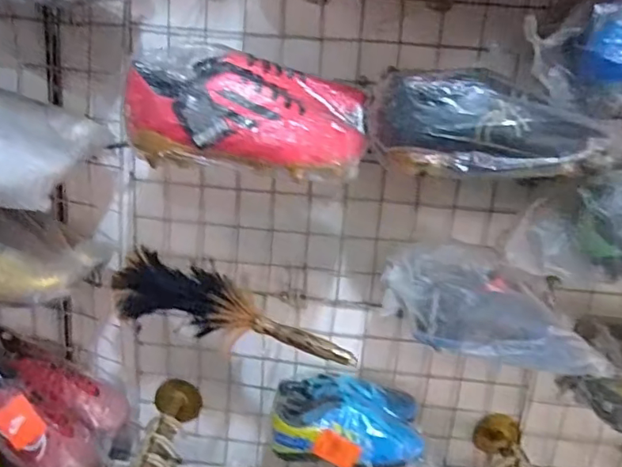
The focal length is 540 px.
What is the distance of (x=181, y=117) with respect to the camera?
1.757 ft

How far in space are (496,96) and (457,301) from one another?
223 millimetres

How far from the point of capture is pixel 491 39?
26.36 inches

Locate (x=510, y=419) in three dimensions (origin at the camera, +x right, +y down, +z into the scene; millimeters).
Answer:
(301, 282, 815)

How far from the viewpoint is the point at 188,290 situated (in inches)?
26.96

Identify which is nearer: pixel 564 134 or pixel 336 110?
pixel 564 134

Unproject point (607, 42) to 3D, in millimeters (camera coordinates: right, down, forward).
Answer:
(285, -183, 522)

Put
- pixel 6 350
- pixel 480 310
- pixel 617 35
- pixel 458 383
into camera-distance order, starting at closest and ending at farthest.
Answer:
pixel 617 35 < pixel 480 310 < pixel 6 350 < pixel 458 383

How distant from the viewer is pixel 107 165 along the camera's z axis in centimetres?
74.0

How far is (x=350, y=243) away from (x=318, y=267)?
59 mm

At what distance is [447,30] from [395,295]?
0.34m

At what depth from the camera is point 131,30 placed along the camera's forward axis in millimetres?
683

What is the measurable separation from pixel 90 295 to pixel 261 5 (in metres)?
0.47

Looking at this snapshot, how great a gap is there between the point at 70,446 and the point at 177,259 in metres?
0.28

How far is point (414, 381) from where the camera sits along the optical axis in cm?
81.3

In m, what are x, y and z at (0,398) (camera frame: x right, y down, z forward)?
(-0.385, 0.204, 0.656)

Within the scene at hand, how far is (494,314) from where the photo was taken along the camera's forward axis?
0.60m

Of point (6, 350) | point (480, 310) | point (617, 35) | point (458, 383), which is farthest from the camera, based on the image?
point (458, 383)

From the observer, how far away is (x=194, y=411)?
0.86 m

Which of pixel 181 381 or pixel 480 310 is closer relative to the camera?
pixel 480 310

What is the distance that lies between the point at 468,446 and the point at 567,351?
1.051ft

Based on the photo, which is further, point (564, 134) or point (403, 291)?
point (403, 291)

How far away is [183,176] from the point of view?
0.73m
